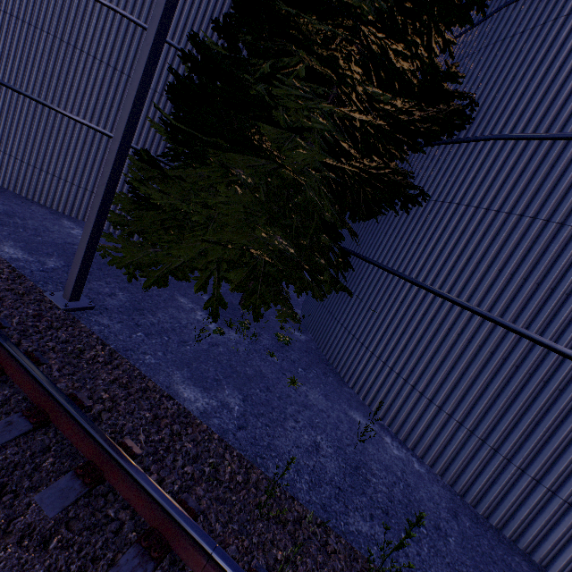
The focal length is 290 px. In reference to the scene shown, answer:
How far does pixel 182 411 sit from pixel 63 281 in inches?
146

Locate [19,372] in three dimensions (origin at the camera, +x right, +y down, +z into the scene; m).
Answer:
(-2.66, 0.86, 2.85)

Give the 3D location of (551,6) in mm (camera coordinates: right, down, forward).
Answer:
(4968, -5219, 5344)

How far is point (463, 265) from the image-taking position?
5.36m

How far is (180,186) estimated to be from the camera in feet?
26.1

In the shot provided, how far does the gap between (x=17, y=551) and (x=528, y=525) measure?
19.6 feet

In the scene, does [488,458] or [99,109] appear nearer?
[488,458]

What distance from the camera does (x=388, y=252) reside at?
6938 mm

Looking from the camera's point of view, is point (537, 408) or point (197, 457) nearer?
point (197, 457)

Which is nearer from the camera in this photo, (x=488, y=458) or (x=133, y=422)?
(x=133, y=422)

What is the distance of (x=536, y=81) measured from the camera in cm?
518

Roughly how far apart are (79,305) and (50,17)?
28.8 feet

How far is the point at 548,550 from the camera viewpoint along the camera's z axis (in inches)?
157

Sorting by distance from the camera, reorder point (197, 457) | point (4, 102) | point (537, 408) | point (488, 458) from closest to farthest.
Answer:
point (197, 457) → point (537, 408) → point (488, 458) → point (4, 102)

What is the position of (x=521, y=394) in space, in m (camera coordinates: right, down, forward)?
(3.62, 1.67, 4.39)

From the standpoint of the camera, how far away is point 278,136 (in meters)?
6.62

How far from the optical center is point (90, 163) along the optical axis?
876cm

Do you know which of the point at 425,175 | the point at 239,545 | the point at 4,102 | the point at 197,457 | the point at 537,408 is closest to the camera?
the point at 239,545

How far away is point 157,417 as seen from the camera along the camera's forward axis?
3275mm

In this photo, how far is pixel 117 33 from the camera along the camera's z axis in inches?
314

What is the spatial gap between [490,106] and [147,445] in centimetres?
814

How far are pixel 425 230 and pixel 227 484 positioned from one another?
5.87 meters

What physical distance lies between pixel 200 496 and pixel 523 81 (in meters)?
8.24
